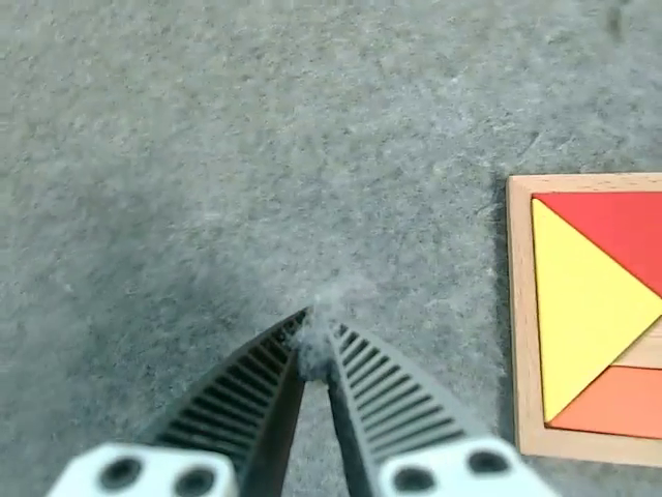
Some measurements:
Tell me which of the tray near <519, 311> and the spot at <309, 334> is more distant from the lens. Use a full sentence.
Out of the tray near <519, 311> and the spot at <309, 334>, the one further from the camera is the tray near <519, 311>.
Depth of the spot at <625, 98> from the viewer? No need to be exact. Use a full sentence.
The distance from the camera to the spot at <625, 98> comes out to 9 inches.
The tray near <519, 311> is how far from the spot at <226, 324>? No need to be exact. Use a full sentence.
The Euclidean distance from the spot at <226, 324> to the tray near <519, 311> measures 5 inches.
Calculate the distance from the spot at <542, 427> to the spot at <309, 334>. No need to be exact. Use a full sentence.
The straight-line distance between the spot at <542, 427> and the spot at <309, 334> is 5 inches.
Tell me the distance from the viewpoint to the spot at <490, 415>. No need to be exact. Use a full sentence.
Measured from the camera, the spot at <490, 415> is 8 inches away.
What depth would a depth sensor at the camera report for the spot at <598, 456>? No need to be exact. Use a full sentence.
The z-distance from the camera to the spot at <598, 456> is 7 inches.
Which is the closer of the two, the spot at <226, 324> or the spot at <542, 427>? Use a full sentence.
When the spot at <226, 324> and the spot at <542, 427> are compared by distance to the camera, the closer is the spot at <542, 427>.
